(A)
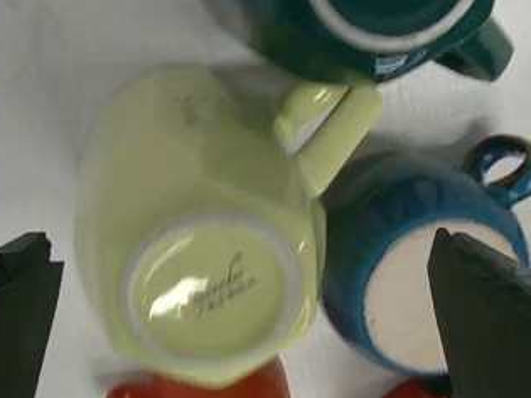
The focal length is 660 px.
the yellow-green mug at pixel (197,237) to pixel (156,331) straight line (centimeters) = 2.9
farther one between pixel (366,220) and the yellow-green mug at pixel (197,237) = pixel (366,220)
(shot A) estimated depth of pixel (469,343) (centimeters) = 12.7
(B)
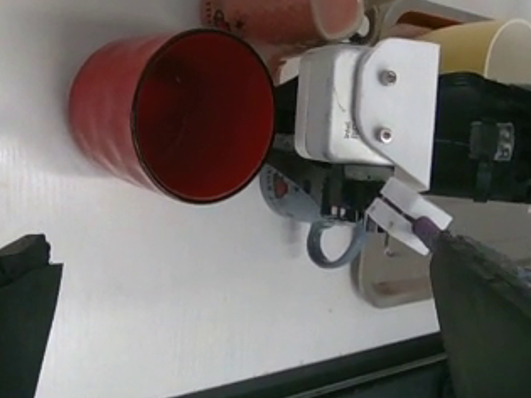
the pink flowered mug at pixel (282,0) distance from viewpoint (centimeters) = 36.7
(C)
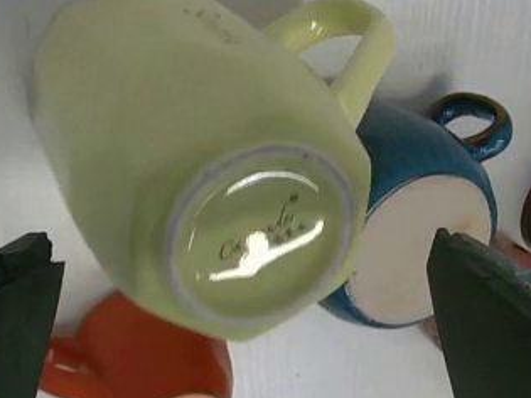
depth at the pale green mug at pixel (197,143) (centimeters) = 14.0
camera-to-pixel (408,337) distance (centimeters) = 35.5
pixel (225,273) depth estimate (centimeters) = 15.3
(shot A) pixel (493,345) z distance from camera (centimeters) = 11.3
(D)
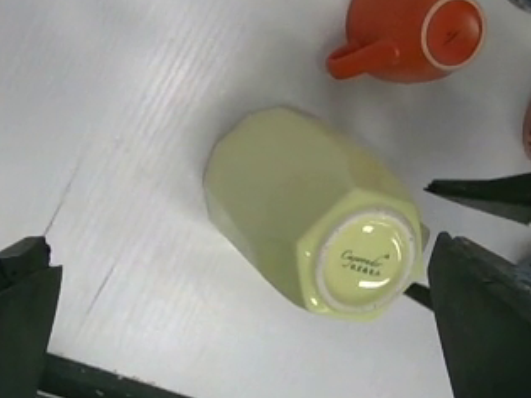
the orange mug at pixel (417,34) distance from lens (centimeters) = 31.8
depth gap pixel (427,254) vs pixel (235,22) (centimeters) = 8.8
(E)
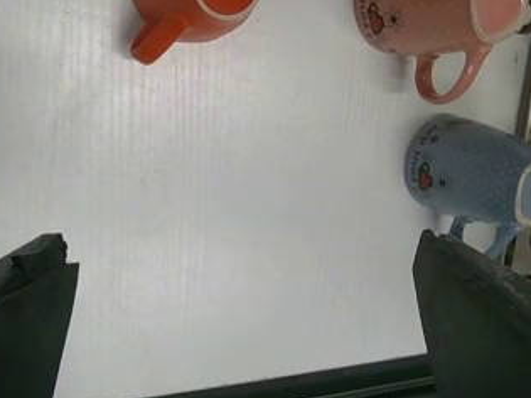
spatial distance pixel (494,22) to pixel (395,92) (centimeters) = 10.0
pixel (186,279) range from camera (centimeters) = 40.8
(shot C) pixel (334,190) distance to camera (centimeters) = 15.6
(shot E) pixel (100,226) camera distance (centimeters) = 37.3
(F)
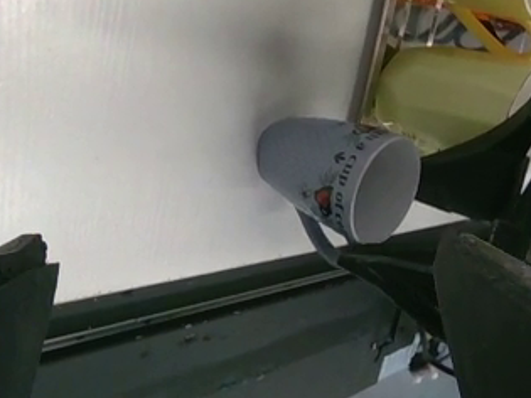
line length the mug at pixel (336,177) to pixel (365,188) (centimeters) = 2.3
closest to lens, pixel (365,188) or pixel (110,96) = pixel (110,96)
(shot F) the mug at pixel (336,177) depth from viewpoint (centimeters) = 37.7
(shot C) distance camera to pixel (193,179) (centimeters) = 14.0
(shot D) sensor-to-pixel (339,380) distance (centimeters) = 43.7
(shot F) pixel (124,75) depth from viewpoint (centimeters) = 33.7
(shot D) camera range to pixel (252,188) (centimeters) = 30.8
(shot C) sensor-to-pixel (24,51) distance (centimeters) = 22.0
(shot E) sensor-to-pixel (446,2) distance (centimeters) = 35.5
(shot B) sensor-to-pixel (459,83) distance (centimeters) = 29.8
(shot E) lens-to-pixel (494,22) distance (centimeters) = 35.6
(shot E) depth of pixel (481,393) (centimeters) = 11.0
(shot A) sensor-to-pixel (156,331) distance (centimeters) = 17.8
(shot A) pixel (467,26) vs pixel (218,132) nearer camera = pixel (467,26)
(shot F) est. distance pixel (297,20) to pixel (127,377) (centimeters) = 24.8
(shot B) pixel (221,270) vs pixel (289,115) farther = pixel (221,270)
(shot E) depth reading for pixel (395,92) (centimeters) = 44.6
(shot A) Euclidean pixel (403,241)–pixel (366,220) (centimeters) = 1.6
